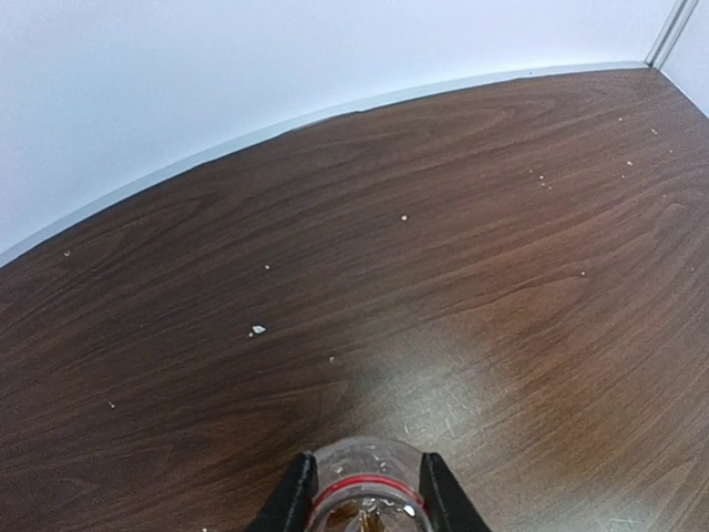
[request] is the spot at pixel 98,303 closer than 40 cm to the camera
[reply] Yep.
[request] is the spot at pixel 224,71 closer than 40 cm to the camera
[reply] Yep.
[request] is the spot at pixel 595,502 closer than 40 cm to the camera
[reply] Yep.
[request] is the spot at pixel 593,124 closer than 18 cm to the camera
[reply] Nope.
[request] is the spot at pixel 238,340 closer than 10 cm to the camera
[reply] Nope.
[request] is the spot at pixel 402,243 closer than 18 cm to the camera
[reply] Nope.
